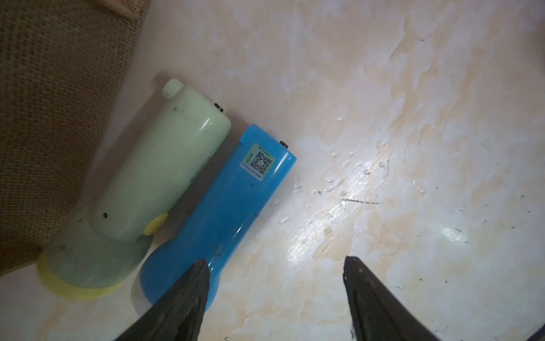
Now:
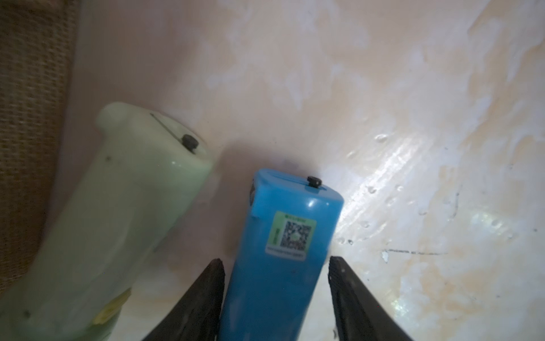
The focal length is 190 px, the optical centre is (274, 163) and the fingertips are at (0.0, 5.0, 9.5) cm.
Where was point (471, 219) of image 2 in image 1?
[397, 179]
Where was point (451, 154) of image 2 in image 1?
[383, 133]
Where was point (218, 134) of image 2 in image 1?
[233, 110]
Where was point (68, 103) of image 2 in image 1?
[125, 80]
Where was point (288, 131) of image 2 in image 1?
[280, 111]
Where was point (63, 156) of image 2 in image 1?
[115, 118]
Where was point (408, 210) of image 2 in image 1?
[357, 171]
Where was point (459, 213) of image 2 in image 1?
[390, 174]
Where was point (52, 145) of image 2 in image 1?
[109, 109]
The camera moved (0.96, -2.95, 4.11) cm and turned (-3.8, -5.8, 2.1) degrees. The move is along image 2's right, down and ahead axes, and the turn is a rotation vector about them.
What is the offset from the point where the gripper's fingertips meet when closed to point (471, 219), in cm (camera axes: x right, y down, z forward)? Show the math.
Match in image 1: (397, 179)
Lens distortion: small
Without the rotation = (397, 179) rotated by (3.8, 5.8, -2.1) degrees = (426, 162)
Parallax in y = 162 - 219 = -57 px
Pixels from centre = 162 - 163 = -1 px
Depth = (focal length * move down - pixels from centre * move ahead) / parallax = (190 * (-2.95) - (-1) * 4.11) / (-57) = (-560.5 - (-4.11)) / (-57) = -556.39 / (-57) = 9.8 cm
Right of the camera: about 10.2 cm
Down from the camera: about 2.7 cm
Offset = (right, down, depth) - fingertips = (10.2, 2.7, 9.8) - (0.0, 5.0, 9.5) = (10.2, -2.3, 0.3) cm
If I closed now, would that point be between the fingertips? no
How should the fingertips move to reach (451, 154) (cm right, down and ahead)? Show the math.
Match in image 1: (383, 133)
Lens distortion: small
Without the rotation = (383, 133) rotated by (3.8, 5.8, -2.1) degrees = (411, 113)
Parallax in y = 113 - 154 = -41 px
Pixels from centre = 113 - 163 = -50 px
Depth = (focal length * move down - pixels from centre * move ahead) / parallax = (190 * (-2.95) - (-50) * 4.11) / (-41) = (-560.5 - (-205.5)) / (-41) = -355 / (-41) = 8.7 cm
Right of the camera = (x - centre x) * depth / focal length = (451 - 274) * 8.7 / 190 = 8.1 cm
Down from the camera = (y - centre y) * depth / focal length = (154 - 163) * 8.7 / 190 = -0.4 cm
Offset = (right, down, depth) - fingertips = (8.1, -0.4, 8.7) - (0.0, 5.0, 9.5) = (8.1, -5.4, -0.8) cm
If I closed now, would that point be between the fingertips? no
